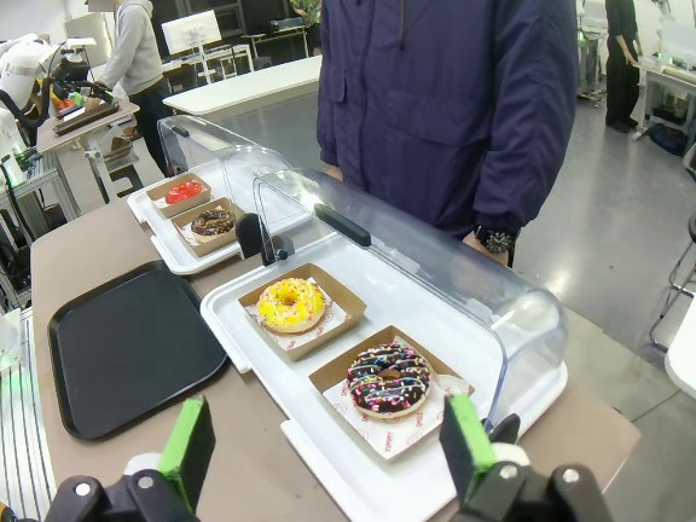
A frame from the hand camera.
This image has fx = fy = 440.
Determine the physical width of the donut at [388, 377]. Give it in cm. 9 centimeters
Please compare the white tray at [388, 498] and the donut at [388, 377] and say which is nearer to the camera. The white tray
